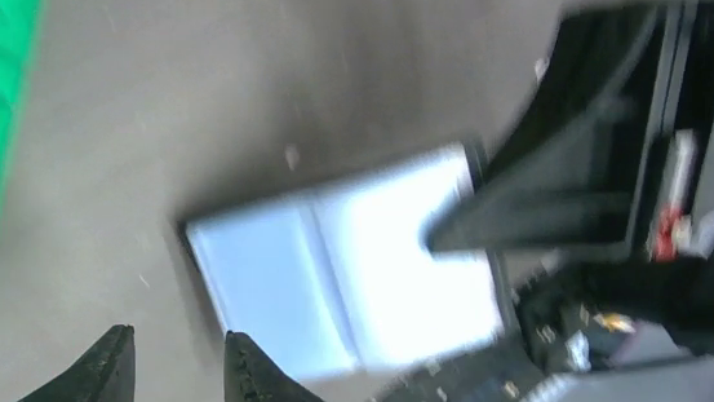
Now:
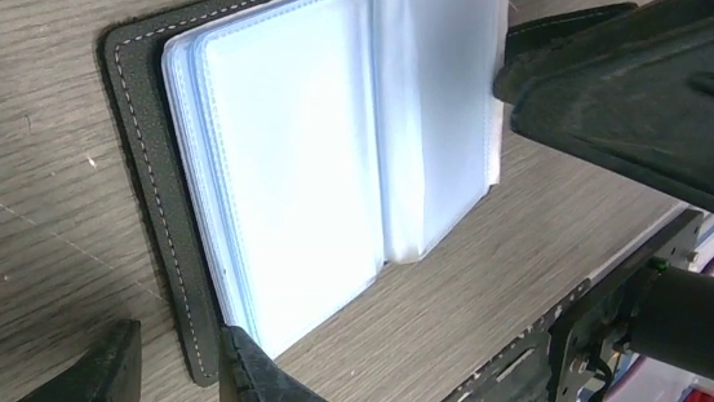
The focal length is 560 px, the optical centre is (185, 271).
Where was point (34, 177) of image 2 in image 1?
[130, 305]
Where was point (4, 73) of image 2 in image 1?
[113, 271]
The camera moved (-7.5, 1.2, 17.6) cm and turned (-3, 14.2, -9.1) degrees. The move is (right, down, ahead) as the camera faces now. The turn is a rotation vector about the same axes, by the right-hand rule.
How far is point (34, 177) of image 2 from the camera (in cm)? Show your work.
Same point in image 1: (130, 305)
Lens distortion: small
Corrected for the turn = (130, 305) rotated by (3, -14.2, 9.1) degrees = (-19, 256)
Parallax in y = 256 - 177 = 79 px
Pixels from centre = 256 - 271 = -15 px
Depth = (focal length · move down - pixels from centre · move ahead) / parallax = (560 · 1.2 - (-15) · 17.6) / 79 = (672 - (-264)) / 79 = 936 / 79 = 11.8 cm
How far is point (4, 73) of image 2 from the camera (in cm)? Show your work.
Same point in image 1: (113, 271)
Lens distortion: small
Corrected for the turn = (113, 271) rotated by (3, -14.2, 9.1) degrees = (-32, 217)
Parallax in y = 217 - 73 = 144 px
Pixels from centre = 217 - 271 = -54 px
Depth = (focal length · move down - pixels from centre · move ahead) / parallax = (560 · 1.2 - (-54) · 17.6) / 144 = (672 - (-950.4)) / 144 = 1622.4 / 144 = 11.3 cm
